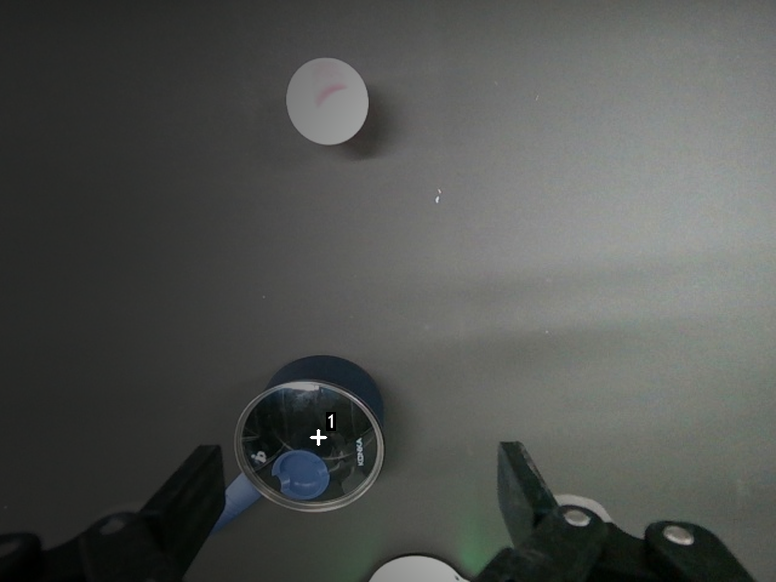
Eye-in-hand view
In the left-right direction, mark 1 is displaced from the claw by 0.07 m left.
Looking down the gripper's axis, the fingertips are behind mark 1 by 0.36 m.
